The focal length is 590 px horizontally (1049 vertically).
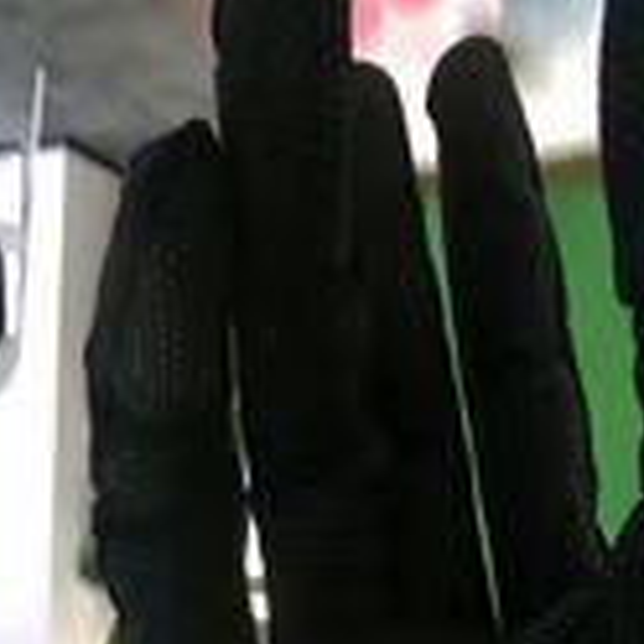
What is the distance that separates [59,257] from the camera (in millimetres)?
2850

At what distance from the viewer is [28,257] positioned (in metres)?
2.733

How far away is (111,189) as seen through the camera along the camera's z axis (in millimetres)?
3149

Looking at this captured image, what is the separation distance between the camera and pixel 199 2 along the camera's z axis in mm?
266

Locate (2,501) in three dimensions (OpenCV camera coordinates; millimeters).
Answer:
(-1394, 446, 2804)

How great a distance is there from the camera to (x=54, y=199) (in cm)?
287.2

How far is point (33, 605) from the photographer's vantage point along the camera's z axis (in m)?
2.737

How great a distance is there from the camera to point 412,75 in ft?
0.964

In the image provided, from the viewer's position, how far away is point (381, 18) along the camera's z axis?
0.258 meters

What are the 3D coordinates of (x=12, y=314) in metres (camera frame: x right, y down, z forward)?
(-1.265, -0.018, 2.629)

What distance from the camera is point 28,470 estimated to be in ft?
9.159
